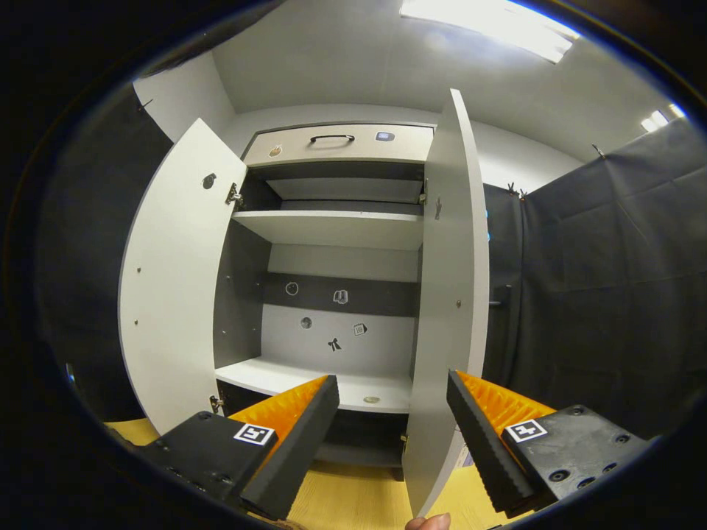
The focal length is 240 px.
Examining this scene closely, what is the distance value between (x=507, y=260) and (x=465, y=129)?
1.018 meters

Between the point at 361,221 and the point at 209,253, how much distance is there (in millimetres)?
356

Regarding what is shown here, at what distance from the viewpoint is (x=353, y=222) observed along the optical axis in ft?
1.777

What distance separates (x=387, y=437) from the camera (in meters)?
0.493

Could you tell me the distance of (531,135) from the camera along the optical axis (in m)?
1.540

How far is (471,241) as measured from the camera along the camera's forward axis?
192mm

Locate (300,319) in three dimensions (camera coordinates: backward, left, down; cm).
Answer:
(-73.7, 17.7, 19.6)

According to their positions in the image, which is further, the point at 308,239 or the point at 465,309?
the point at 308,239

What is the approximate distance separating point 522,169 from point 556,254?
1018mm

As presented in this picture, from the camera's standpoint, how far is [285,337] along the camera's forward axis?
2.386ft

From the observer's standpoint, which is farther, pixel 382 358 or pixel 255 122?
pixel 255 122

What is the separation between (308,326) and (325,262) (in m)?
0.242

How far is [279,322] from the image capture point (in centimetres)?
73.9

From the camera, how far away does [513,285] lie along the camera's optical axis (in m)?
0.967

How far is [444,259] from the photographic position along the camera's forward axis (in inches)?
11.19

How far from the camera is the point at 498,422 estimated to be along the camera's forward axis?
2.51 inches

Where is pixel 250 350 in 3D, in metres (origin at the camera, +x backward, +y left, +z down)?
(-0.652, 0.336, 0.299)

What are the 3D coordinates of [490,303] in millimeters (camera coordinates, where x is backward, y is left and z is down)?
(-962, -641, 207)

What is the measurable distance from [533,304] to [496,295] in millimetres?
203

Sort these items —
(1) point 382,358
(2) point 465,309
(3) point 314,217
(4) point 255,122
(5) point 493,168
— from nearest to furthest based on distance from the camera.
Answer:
(2) point 465,309 → (3) point 314,217 → (1) point 382,358 → (5) point 493,168 → (4) point 255,122

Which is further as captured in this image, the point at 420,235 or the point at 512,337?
the point at 512,337

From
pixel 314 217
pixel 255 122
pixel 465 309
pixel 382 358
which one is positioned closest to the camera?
pixel 465 309

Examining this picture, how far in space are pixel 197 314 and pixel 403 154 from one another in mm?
610
